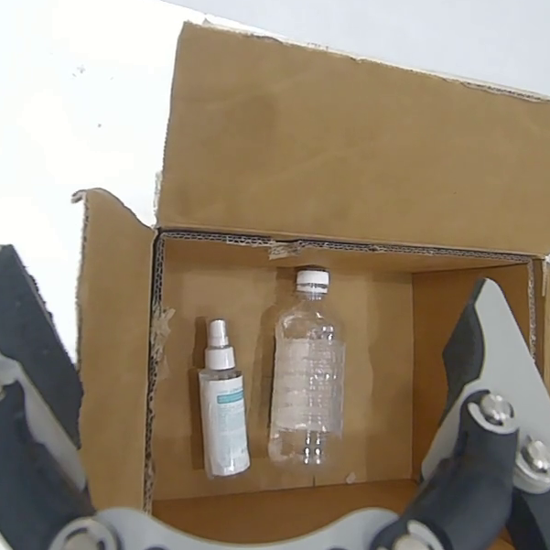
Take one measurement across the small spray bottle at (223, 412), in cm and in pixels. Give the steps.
Physical span ≈ 13.6 cm
Endpoints: (216, 318), (228, 475)
Span in the image = √((228 - 216)² + (475 - 318)²) = 157 px
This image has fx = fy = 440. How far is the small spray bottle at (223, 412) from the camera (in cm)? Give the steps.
Distance from the camera = focal length · physical span / span in the image = 440 · 13.6 / 157 = 38.1 cm
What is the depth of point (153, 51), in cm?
42.4
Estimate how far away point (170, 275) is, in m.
0.411
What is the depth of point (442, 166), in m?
0.244
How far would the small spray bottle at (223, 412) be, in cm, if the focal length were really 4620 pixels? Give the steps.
Distance from the camera = focal length · physical span / span in the image = 4620 · 13.6 / 157 = 400.2 cm
